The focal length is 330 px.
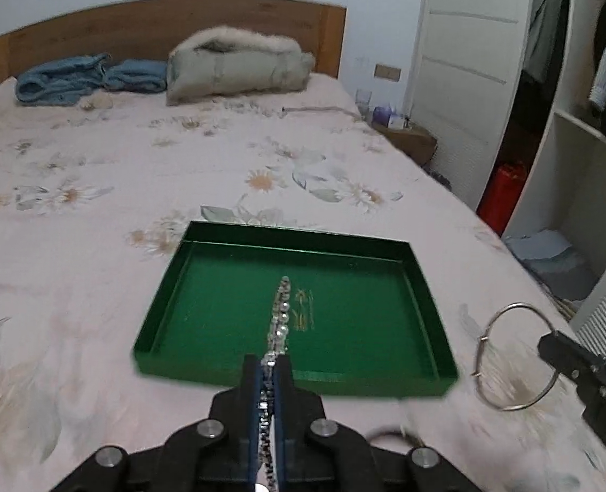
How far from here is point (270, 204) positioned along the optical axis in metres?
0.537

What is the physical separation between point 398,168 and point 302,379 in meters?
0.659

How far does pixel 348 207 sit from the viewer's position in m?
0.570

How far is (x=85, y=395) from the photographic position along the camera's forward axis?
0.222 m

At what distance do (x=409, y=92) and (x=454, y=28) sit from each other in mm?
531

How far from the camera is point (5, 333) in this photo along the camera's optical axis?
0.796 feet

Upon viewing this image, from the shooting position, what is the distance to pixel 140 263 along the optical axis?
374 millimetres

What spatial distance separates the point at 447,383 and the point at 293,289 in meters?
0.203

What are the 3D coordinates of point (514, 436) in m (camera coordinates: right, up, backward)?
(0.227, -0.186, -0.245)

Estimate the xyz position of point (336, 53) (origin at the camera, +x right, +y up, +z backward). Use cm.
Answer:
(19.7, 100.3, -149.4)

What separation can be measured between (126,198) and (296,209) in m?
0.291

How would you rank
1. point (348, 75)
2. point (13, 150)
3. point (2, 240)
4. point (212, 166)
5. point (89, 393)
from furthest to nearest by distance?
point (348, 75), point (13, 150), point (212, 166), point (2, 240), point (89, 393)

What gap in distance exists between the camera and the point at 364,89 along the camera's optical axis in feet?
5.548

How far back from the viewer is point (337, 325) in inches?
13.66

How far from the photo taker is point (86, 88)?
0.993 metres

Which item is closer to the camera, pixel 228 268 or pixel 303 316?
pixel 303 316

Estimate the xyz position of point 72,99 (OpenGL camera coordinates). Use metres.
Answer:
(-0.881, 0.614, -0.970)

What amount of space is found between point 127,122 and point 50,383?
0.901m

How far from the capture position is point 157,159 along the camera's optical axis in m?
0.649

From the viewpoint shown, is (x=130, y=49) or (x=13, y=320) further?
(x=130, y=49)

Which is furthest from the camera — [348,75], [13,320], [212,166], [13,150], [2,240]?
[348,75]

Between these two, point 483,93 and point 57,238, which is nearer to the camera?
point 57,238

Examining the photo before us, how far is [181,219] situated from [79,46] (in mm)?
1451
